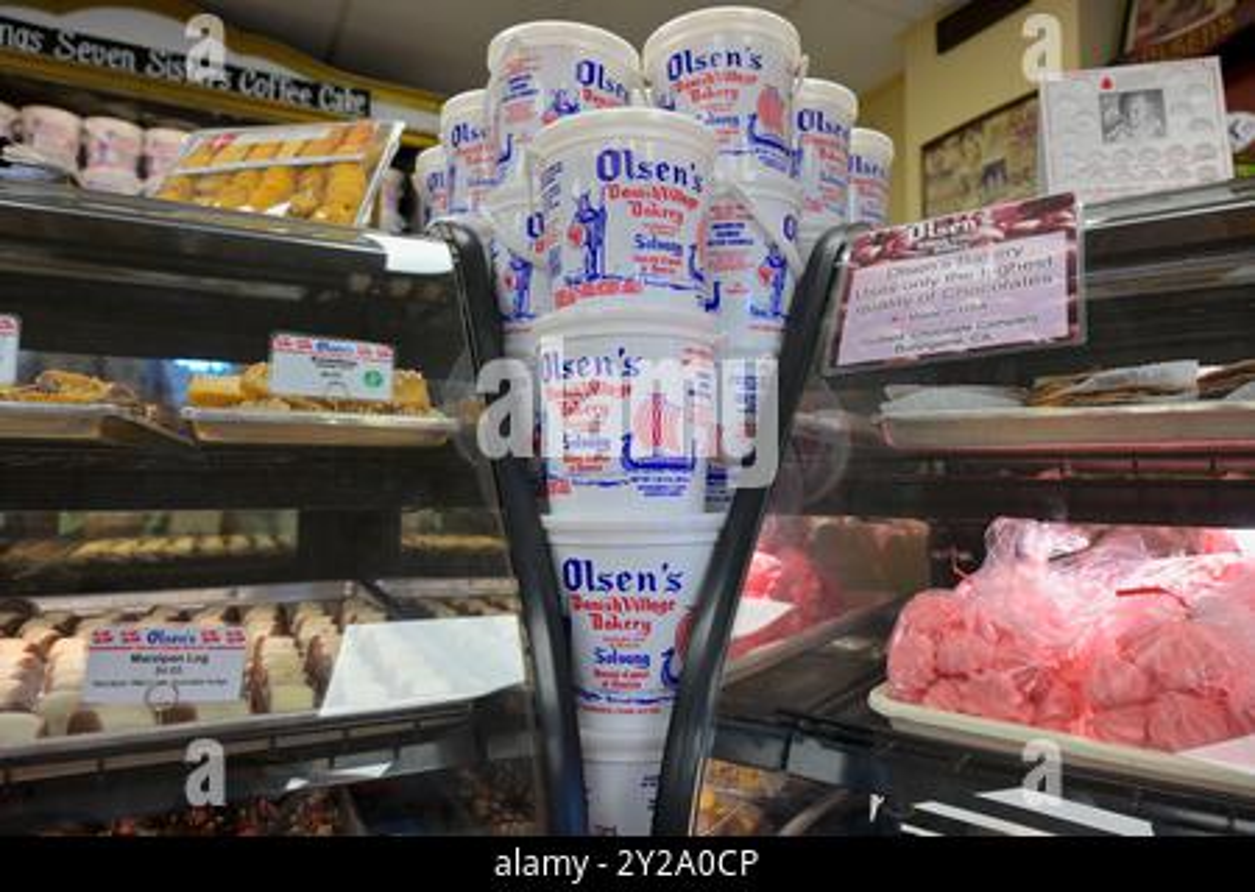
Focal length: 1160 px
Determine the length of the wrapped baked good. Measure in meters.
0.31 m.
Compute the real length of the price card at (963,288). Measure in meters.
0.27 m.
How far do you reckon the price card at (963,288) is from the wrapped baked good at (288,168) in meters?
0.91 m.
